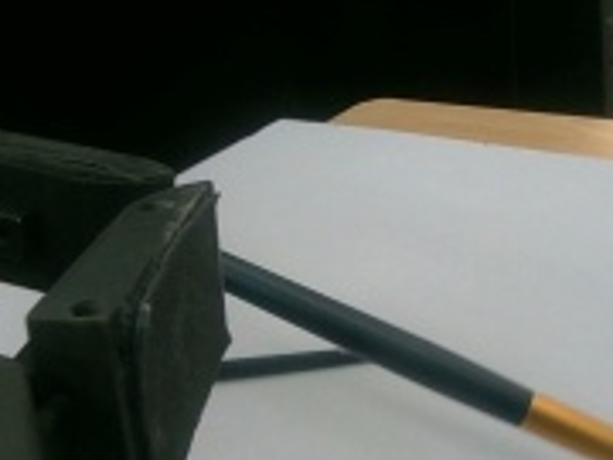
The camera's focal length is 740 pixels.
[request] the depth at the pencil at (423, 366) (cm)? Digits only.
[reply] 13.9
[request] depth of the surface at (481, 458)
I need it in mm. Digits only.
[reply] 255
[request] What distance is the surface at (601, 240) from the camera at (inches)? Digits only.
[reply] 14.0
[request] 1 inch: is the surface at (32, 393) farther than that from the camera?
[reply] yep
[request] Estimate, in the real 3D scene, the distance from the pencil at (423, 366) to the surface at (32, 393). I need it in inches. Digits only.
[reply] 3.3
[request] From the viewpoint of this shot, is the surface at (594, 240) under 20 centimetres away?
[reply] nope
